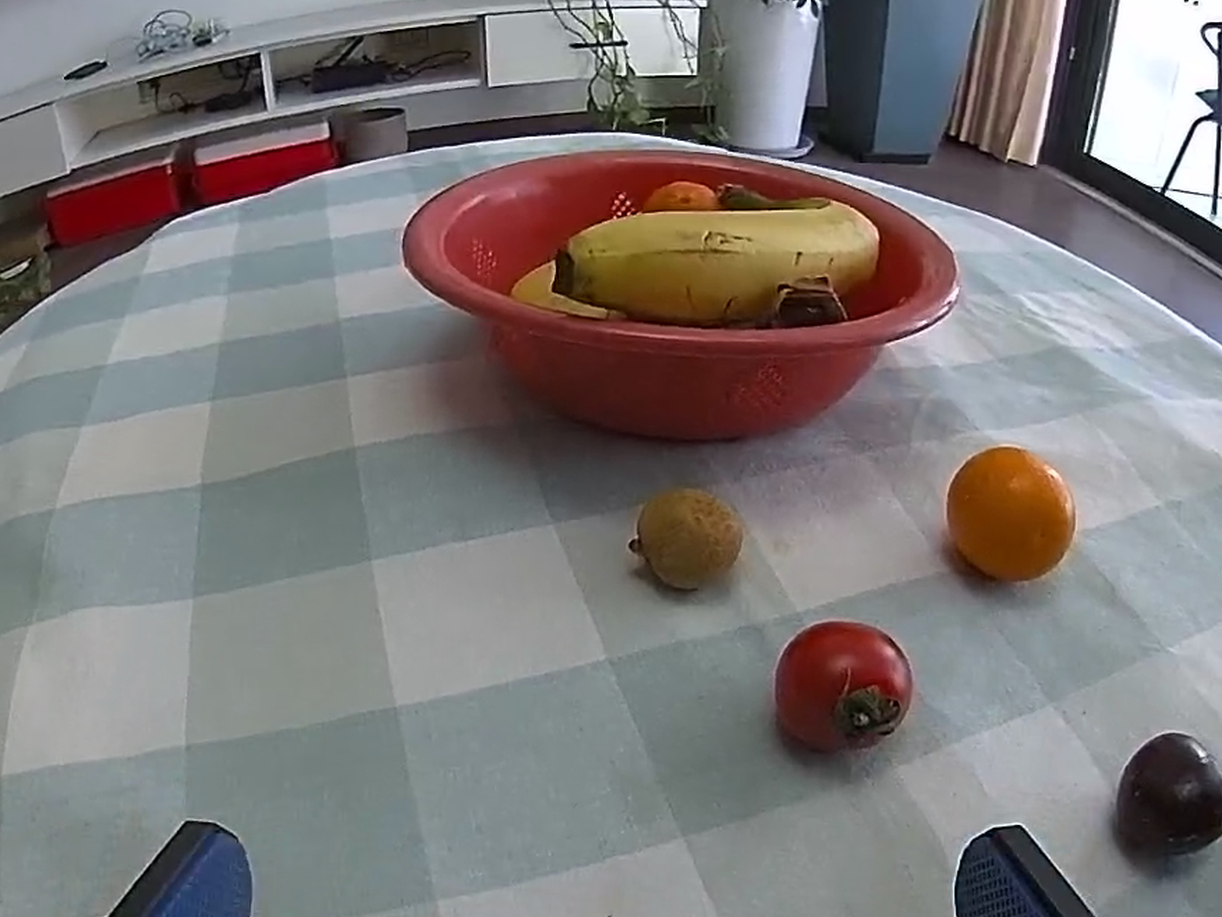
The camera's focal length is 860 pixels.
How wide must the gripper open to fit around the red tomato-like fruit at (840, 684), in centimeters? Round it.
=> 3 centimeters
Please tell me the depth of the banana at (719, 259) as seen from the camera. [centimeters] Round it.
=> 22 centimeters
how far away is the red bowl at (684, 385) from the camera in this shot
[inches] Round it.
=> 10 inches
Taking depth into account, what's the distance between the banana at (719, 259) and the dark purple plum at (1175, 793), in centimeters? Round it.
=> 18 centimeters
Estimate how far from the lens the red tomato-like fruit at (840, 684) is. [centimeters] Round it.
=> 18 centimeters
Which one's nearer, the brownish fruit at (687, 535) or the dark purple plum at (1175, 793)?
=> the dark purple plum
